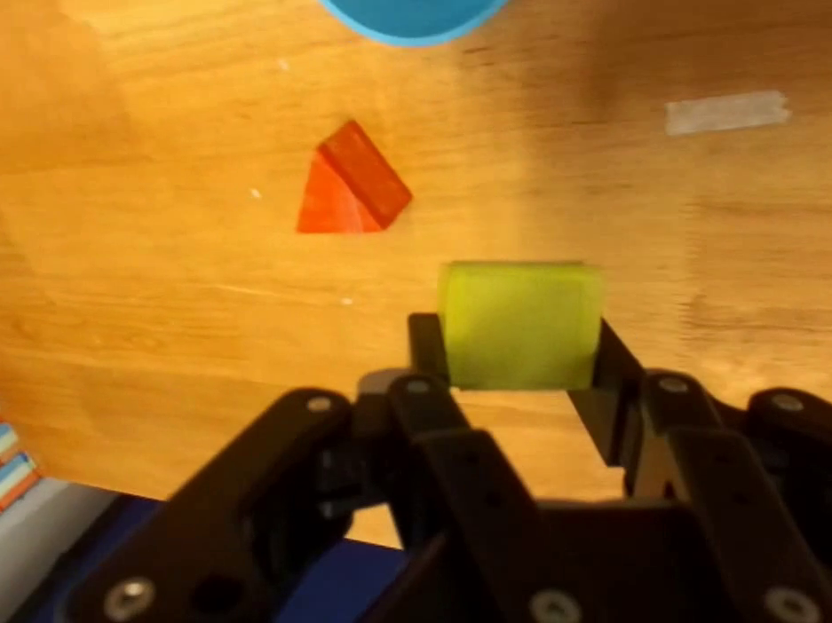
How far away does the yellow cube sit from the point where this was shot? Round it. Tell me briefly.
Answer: About 15 cm from the camera.
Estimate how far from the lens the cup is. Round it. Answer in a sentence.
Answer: I'd estimate 23 cm.
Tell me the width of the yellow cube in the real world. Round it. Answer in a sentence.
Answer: I'd say 4 cm.
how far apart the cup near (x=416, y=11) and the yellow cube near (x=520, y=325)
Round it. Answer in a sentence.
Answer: The distance is about 13 cm.
